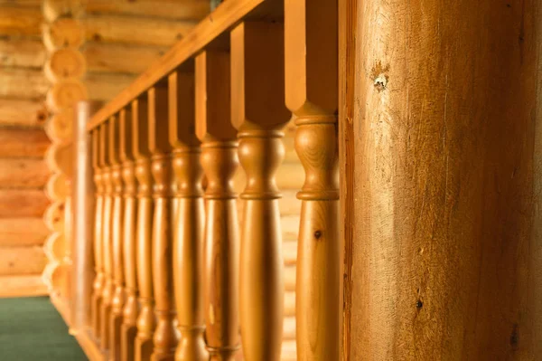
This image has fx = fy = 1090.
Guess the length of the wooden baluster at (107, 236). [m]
0.78 m.
